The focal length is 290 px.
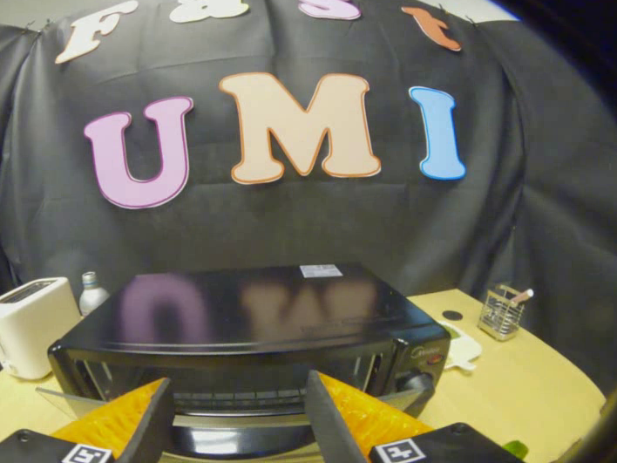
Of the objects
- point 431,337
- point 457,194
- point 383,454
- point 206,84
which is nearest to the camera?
point 383,454

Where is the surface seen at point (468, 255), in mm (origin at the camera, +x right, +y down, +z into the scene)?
(514, 61, 806)

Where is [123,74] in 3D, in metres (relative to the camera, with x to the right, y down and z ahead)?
(-0.452, -0.529, 0.547)

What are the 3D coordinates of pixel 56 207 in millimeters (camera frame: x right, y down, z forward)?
(-675, -112, 559)

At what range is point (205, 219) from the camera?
2.154 ft

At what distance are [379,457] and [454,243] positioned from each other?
33.11 inches

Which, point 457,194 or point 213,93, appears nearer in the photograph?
point 213,93

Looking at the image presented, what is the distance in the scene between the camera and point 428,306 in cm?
69.1

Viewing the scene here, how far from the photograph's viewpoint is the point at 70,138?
544 mm

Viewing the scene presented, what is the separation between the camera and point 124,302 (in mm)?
244

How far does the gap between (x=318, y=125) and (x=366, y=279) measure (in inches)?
19.07

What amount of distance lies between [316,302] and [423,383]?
0.133 meters

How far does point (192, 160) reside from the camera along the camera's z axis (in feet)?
2.050

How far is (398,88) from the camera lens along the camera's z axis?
2.262ft

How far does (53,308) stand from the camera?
1.202ft

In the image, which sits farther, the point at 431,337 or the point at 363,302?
the point at 363,302

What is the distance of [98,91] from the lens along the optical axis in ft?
1.773

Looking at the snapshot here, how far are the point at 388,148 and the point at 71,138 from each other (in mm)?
851

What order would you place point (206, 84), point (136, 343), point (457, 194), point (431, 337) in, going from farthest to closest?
point (457, 194)
point (206, 84)
point (431, 337)
point (136, 343)

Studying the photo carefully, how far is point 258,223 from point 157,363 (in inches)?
21.15

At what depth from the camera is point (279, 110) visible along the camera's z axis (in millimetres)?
633

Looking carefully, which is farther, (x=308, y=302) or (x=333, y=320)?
(x=308, y=302)

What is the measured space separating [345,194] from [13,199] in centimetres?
96.7
